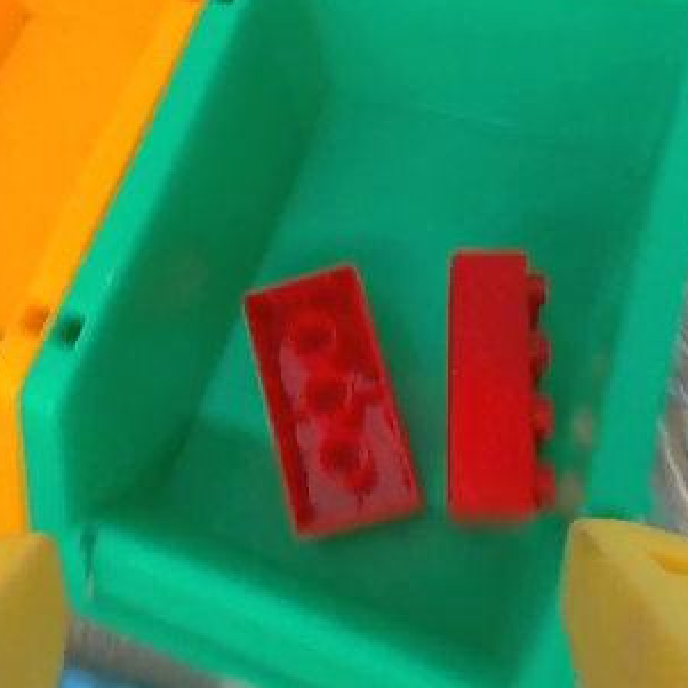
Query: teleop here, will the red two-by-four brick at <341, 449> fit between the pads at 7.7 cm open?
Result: Yes.
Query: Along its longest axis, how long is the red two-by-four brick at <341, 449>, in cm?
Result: 6.4 cm.
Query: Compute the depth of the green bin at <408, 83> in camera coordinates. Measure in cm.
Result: 26.1 cm.
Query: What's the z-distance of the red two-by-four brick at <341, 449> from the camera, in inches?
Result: 8.8 in.
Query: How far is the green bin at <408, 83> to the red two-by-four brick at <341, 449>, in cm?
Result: 10.7 cm.
